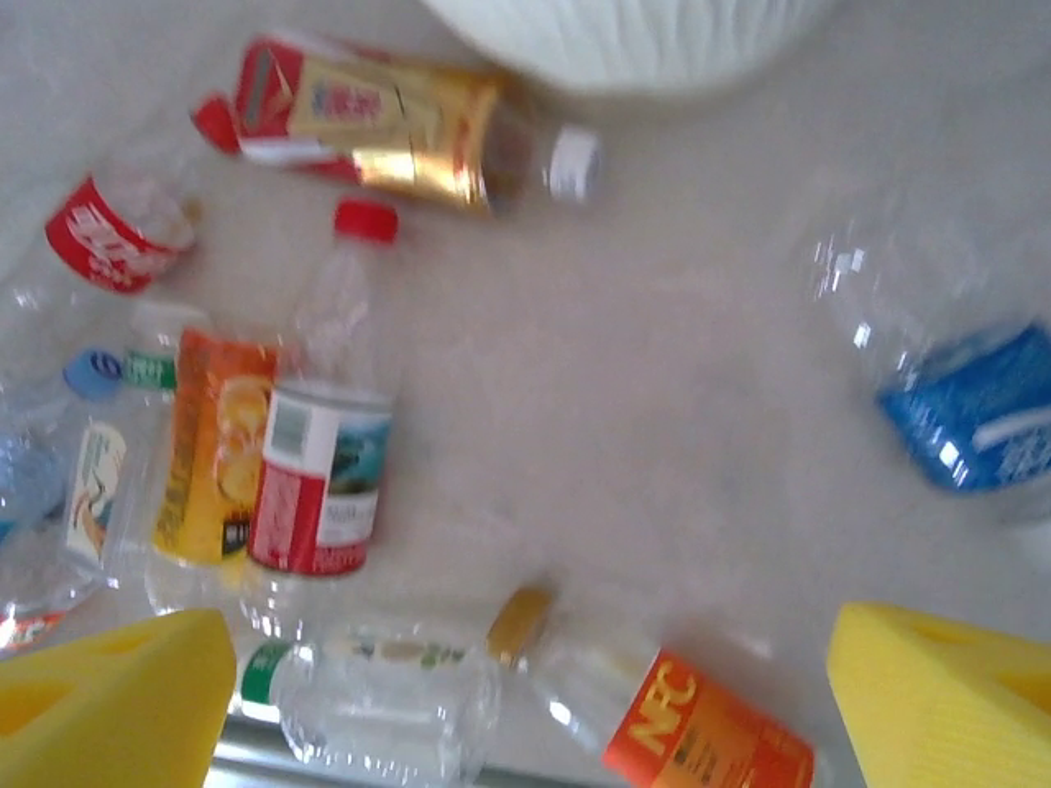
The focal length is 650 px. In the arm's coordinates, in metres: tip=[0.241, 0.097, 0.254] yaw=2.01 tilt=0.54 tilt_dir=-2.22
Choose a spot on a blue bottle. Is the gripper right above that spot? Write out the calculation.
Blue bottle: pixel (969, 412)
Spot straight below the gripper: (654, 470)
Offset right in the image ≈ 0.118 m
Offset up in the image ≈ 0.028 m
Image right, in the arm's axes = (cos(yaw), sin(yaw)) = (cos(2.01), sin(2.01)) = (-0.425, 0.905)
Image up, in the arm's axes = (-sin(yaw), cos(yaw)) = (-0.905, -0.425)
Move = offset right · image right + offset up · image up = 0.118 · (-0.425, 0.905) + 0.028 · (-0.905, -0.425) = (-0.075, 0.095) m
Target = tip + move = (0.241, 0.097) + (-0.075, 0.095) = (0.166, 0.192) m
Distance to move = √((-0.075)² + 0.095²) = 0.121 m
Lined up (within 0.02 m)? 0.121 ≥ 0.02, so no
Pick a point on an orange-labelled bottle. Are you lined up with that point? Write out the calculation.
Orange-labelled bottle: pixel (698, 741)
Spot straight below the gripper: (654, 470)
Offset right in the image ≈ 0.021 m
Offset up in the image ≈ -0.108 m
Image right, in the arm's axes = (cos(yaw), sin(yaw)) = (cos(2.01), sin(2.01)) = (-0.425, 0.905)
Image up, in the arm's axes = (-sin(yaw), cos(yaw)) = (-0.905, -0.425)
Move = offset right · image right + offset up · image up = 0.021 · (-0.425, 0.905) + (-0.108) · (-0.905, -0.425) = (0.089, 0.065) m
Target = tip + move = (0.241, 0.097) + (0.089, 0.065) = (0.330, 0.162) m
Distance to move = √(0.089² + 0.065²) = 0.110 m
Lined up (within 0.02 m)? 0.110 ≥ 0.02, so no
